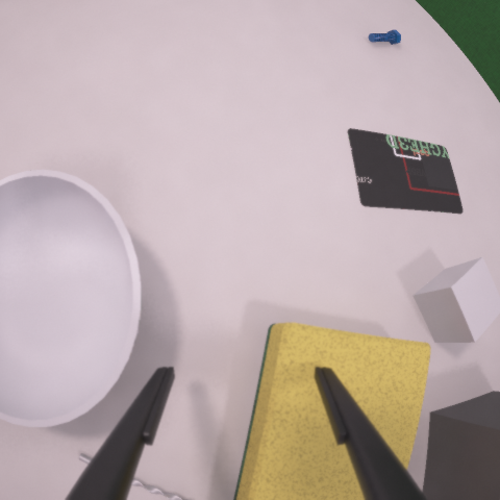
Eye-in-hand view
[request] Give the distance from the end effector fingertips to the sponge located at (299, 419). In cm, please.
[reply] 2.9
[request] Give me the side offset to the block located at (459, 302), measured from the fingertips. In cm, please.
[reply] 10.6 to the right
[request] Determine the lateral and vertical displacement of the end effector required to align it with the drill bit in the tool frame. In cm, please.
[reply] 5.1 to the left; 6.5 down
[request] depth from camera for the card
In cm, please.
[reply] 18.4
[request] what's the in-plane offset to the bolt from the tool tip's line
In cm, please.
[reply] 12.0 to the right; 20.3 up
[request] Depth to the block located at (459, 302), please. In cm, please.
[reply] 13.2
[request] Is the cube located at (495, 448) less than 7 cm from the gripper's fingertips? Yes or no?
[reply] No
